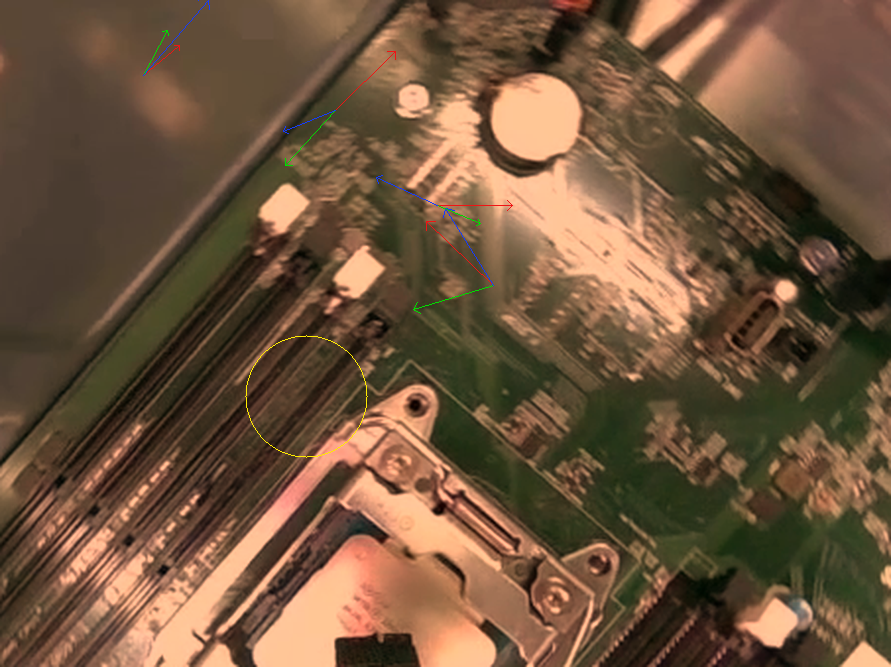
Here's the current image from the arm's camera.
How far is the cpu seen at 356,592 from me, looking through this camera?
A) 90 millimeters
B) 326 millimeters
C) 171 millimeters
C
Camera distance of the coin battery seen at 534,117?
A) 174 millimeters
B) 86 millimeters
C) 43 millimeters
A
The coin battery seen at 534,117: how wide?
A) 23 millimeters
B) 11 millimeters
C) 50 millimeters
A
